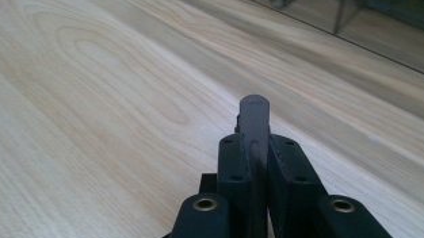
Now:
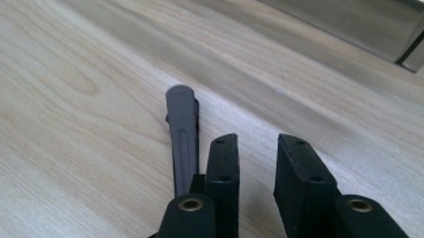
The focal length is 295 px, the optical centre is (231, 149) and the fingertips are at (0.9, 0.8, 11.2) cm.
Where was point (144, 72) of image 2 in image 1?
[234, 108]
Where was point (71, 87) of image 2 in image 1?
[164, 116]
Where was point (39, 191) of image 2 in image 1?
[124, 211]
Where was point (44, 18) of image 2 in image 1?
[145, 56]
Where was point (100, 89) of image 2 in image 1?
[191, 121]
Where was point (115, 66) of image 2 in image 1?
[207, 102]
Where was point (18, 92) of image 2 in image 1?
[115, 117]
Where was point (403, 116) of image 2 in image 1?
out of view
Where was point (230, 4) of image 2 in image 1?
[319, 56]
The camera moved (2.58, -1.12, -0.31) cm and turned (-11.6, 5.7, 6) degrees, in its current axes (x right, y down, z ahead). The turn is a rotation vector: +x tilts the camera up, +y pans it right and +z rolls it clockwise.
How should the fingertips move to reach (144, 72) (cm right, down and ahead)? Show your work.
Same point in image 1: (234, 108)
Lens distortion: small
Without the rotation = (234, 108) rotated by (11.6, -5.7, -6) degrees = (196, 46)
Parallax in x = 196 - 144 = 52 px
Pixels from centre = 196 - 231 = -35 px
Depth = (focal length × move right - pixels from centre × move ahead) / parallax = (295 × 2.58 - (-35) × (-0.31)) / 52 = (761.1 - 10.85) / 52 = 750.25 / 52 = 14.4 cm
Right of the camera = (x - centre x) × depth / focal length = (144 - 231) × 14.4 / 295 = -4.2 cm
Down from the camera = (y - centre y) × depth / focal length = (72 - 149) × 14.4 / 295 = -3.8 cm
From the fingertips = (right, down, depth) - fingertips = (-4.2, -3.8, 14.4) - (0.9, 0.8, 11.2) = (-5.1, -4.6, 3.2) cm
Between the fingers? no
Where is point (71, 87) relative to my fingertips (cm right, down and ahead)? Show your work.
Same point in image 1: (164, 116)
Lens distortion: small
Without the rotation = (164, 116) rotated by (11.6, -5.7, -6) degrees = (122, 61)
Parallax in x = 122 - 71 = 51 px
Pixels from centre = 122 - 231 = -109 px
Depth = (focal length × move right - pixels from centre × move ahead) / parallax = (295 × 2.58 - (-109) × (-0.31)) / 51 = (761.1 - 33.79) / 51 = 727.31 / 51 = 14.3 cm
Right of the camera ≈ -7.9 cm
Down from the camera ≈ -3.1 cm
From the fingertips = (right, down, depth) - fingertips = (-7.9, -3.1, 14.3) - (0.9, 0.8, 11.2) = (-8.8, -3.9, 3.1) cm
Between the fingers? no
